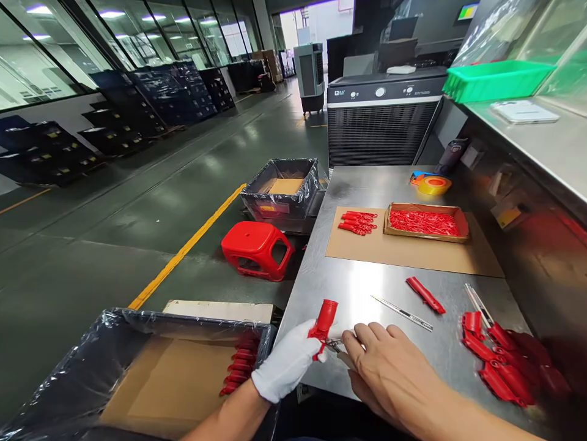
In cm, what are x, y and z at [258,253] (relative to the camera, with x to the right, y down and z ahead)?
(-20.7, 25.8, 114.6)

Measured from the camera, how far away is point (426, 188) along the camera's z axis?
83.4 centimetres

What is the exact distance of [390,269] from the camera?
0.59 meters

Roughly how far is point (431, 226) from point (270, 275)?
1057 mm

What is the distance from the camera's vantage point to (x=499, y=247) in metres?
0.56

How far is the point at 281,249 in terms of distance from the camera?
1375 mm

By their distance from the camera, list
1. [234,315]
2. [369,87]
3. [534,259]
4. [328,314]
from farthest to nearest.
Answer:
[369,87] → [234,315] → [534,259] → [328,314]

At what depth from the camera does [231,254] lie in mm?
1223

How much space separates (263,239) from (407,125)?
1.23m

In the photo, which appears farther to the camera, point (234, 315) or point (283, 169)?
point (283, 169)

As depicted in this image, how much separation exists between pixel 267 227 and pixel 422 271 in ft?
2.85

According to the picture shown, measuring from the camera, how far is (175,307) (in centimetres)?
89.4

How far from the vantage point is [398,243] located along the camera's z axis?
2.114 ft

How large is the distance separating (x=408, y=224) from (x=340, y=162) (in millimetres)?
1005

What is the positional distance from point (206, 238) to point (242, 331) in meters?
1.60

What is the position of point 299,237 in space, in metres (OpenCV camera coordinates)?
(0.048, 0.177, 1.548)

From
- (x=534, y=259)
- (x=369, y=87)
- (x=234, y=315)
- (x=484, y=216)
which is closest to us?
(x=534, y=259)

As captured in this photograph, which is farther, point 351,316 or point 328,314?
point 351,316

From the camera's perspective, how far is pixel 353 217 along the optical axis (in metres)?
0.75

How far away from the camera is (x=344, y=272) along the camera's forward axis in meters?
0.60

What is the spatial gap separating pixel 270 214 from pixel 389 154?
982 millimetres

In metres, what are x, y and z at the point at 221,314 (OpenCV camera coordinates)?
(-0.298, 0.522, 0.808)
